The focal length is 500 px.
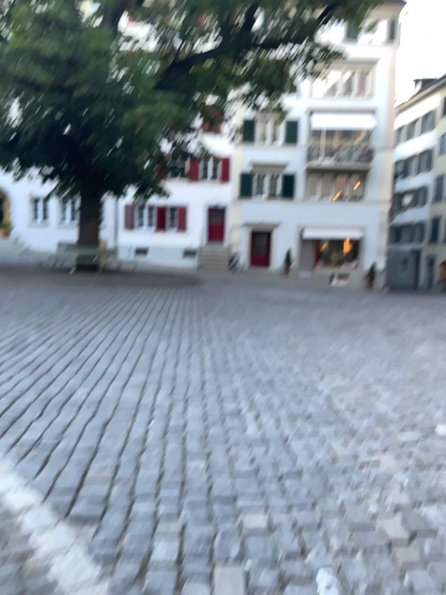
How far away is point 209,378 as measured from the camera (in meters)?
4.60

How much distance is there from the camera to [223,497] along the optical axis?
2.55m

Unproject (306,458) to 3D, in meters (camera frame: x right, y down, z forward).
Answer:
(0.52, 1.02, 3.05)

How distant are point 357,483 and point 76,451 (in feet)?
5.44

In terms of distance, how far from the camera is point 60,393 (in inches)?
159

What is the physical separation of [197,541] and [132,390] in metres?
2.12

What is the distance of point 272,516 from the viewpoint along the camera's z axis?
7.86 feet

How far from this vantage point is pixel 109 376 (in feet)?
14.8

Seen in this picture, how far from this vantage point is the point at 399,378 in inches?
189

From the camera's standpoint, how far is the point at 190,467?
287 centimetres

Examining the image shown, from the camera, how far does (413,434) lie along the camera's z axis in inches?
136

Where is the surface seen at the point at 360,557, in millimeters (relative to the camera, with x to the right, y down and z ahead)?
(584, 1129, 2104)

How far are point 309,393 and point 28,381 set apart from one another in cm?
244

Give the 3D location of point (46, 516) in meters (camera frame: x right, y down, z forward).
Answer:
(-0.82, 1.05, 2.32)

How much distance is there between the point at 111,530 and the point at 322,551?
934mm

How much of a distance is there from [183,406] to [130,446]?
789mm

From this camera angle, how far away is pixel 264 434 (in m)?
3.38
